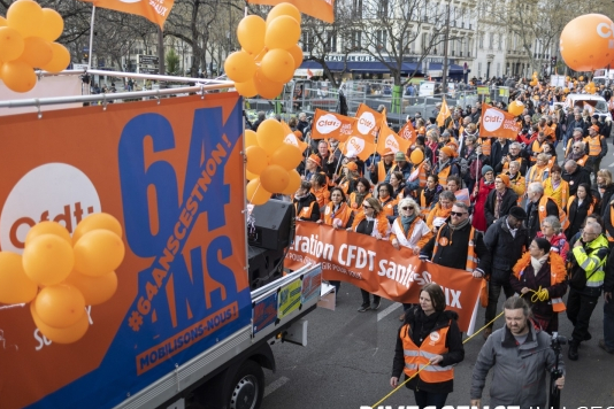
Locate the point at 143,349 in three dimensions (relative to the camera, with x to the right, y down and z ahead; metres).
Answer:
(-1.12, 1.00, 4.35)

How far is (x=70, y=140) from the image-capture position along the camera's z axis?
143 inches

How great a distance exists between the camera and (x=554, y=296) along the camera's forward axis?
20.6 ft

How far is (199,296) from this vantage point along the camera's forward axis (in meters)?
4.81

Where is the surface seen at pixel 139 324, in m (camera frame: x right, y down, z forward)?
(-1.13, 0.81, 4.29)

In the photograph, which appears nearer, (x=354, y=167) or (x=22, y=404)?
(x=22, y=404)

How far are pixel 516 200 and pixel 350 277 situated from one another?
2.91m

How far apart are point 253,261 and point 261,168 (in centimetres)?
117

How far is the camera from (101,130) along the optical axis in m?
3.84

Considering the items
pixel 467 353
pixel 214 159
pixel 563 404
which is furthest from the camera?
pixel 467 353

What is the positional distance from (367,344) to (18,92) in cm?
464

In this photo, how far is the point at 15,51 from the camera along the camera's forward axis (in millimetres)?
5472

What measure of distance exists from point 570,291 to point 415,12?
171 ft

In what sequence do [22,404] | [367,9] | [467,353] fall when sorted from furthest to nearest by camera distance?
[367,9] → [467,353] → [22,404]

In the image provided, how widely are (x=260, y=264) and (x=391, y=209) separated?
3223mm

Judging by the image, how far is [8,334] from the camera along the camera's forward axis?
3397 millimetres

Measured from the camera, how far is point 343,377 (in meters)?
6.75

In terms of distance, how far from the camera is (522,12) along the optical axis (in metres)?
59.2

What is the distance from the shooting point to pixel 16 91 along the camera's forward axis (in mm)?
5613

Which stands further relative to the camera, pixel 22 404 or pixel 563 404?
pixel 563 404

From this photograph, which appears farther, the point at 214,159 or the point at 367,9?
the point at 367,9

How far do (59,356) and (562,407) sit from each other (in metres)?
4.74

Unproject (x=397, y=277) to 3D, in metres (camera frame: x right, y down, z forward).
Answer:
(1.11, 0.90, 7.80)
